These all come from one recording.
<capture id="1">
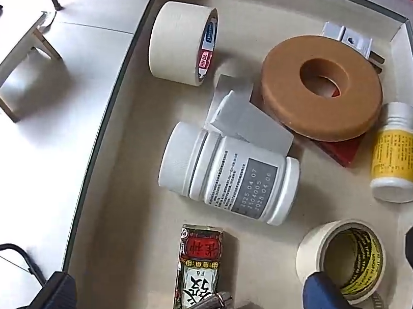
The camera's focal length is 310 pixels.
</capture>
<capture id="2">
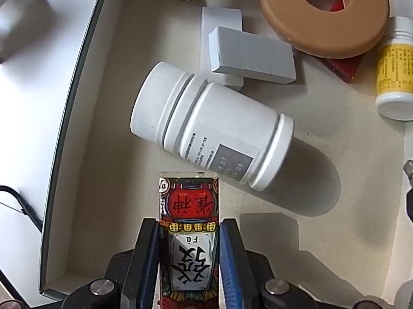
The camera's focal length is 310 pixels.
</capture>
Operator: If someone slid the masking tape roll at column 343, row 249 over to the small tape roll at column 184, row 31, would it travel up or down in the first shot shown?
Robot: up
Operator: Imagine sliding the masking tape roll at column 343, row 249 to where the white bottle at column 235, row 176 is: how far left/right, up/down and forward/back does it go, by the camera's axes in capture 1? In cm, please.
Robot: 7.1 cm left, 4.2 cm up, 2.7 cm back
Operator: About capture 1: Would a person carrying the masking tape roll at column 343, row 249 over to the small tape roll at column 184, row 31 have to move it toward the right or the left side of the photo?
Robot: left
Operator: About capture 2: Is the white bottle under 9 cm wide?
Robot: yep
